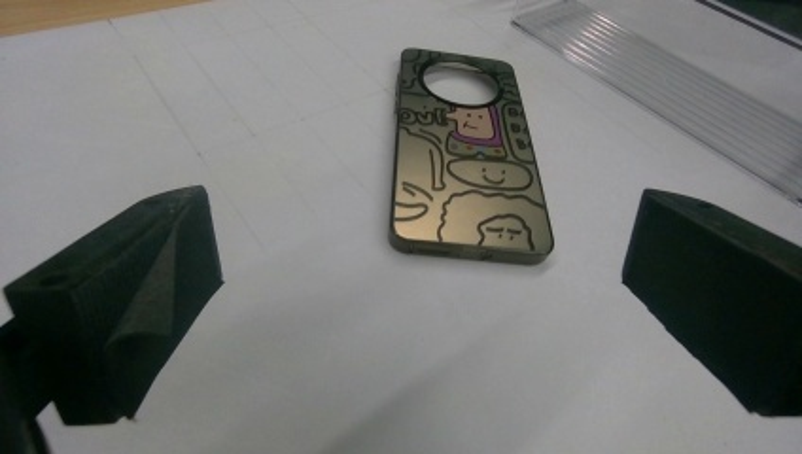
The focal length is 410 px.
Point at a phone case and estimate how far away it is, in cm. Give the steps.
Position in the image: (468, 165)
Edges: (395, 153), (533, 159)
Span in the image = sqrt((533 - 395)^2 + (159 - 153)^2) = 138 px
Actual span: about 7.7 cm
Distance from the camera = focal length * actual span / span in the image = 410 * 7.7 / 138 = 22.9 cm
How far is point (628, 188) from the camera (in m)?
0.240
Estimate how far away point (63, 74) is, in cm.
23.5
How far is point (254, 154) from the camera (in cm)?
21.7
